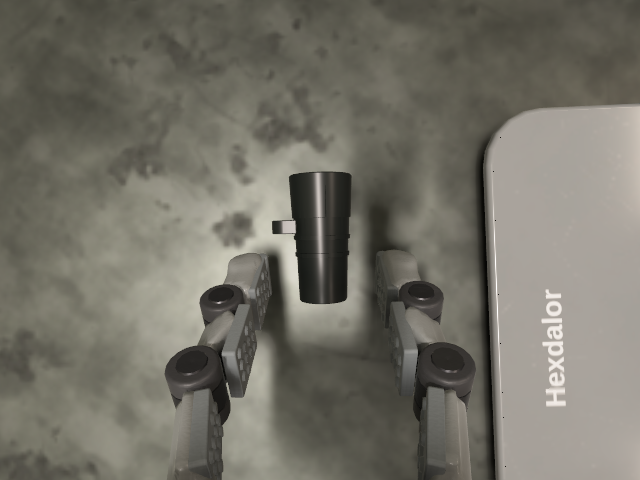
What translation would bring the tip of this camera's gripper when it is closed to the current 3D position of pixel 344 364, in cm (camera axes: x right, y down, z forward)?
(0.9, 3.2, 2.6)

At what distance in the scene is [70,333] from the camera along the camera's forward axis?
0.160 meters

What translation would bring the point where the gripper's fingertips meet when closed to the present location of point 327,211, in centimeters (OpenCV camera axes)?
(0.2, -2.8, 0.6)

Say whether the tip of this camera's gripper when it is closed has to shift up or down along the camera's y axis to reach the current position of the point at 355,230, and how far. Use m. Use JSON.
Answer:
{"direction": "up", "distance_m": 0.022}

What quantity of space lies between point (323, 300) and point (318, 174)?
0.045 meters

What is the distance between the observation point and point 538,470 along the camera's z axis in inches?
5.32

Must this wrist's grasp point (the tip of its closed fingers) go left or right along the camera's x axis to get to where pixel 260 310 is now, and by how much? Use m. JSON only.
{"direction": "left", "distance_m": 0.020}

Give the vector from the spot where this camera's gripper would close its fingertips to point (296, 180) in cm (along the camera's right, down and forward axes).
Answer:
(-0.9, -3.9, 0.8)

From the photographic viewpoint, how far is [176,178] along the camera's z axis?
159mm

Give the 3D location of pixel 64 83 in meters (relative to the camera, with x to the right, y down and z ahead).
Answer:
(-0.107, -0.065, 0.161)

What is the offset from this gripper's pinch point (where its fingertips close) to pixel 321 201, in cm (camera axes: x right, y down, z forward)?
(0.0, -3.1, 0.5)

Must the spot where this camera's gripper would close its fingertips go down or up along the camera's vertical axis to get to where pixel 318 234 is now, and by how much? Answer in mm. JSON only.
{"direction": "up", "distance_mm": 20}

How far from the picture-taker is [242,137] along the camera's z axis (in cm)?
15.8

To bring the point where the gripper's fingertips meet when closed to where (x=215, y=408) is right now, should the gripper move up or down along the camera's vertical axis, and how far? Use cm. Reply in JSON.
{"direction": "down", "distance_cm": 2.0}

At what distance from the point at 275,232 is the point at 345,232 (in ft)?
0.084

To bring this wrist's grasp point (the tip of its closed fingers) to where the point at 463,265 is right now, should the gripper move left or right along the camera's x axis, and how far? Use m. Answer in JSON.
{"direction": "right", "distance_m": 0.057}

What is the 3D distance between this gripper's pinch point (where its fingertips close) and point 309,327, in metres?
0.033

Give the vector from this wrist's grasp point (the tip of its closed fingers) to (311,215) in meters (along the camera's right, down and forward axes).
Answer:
(-0.004, -0.027, 0.006)

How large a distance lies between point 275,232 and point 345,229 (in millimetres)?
26

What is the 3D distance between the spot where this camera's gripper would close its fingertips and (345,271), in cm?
1.7
